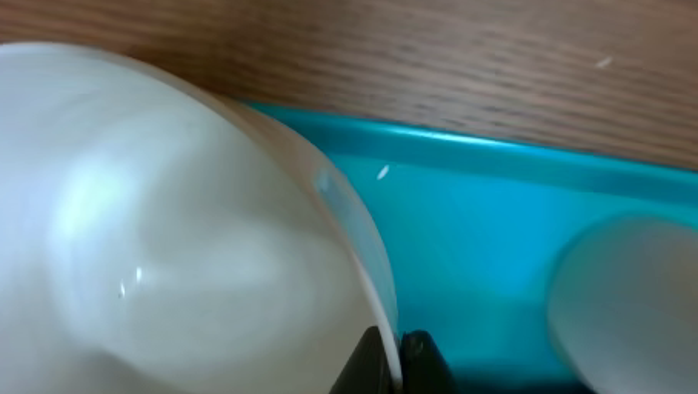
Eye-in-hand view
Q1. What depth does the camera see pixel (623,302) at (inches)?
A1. 6.0

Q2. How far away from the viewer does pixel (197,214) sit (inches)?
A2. 5.5

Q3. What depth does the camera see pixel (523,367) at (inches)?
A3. 7.8

